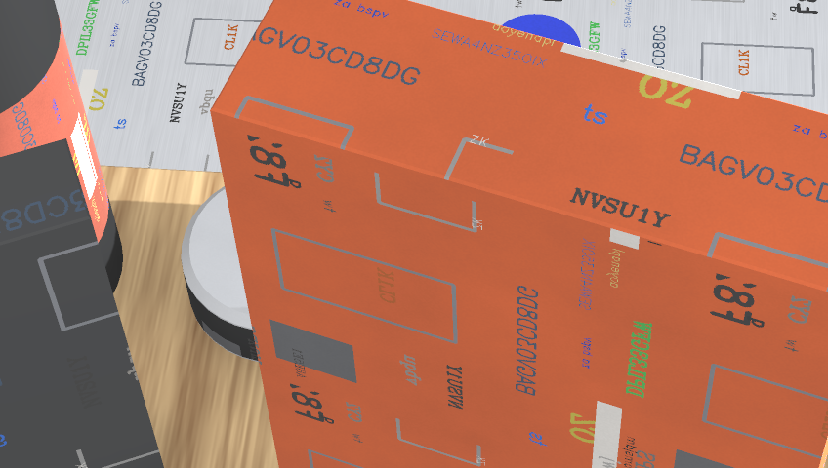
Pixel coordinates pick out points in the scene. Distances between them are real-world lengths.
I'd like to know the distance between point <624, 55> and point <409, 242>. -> 51.4 inches
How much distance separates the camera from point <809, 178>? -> 21.6 inches
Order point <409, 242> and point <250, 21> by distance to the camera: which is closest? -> Point <409, 242>
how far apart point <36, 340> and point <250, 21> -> 48.2 inches
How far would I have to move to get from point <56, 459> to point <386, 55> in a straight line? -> 10.8 inches
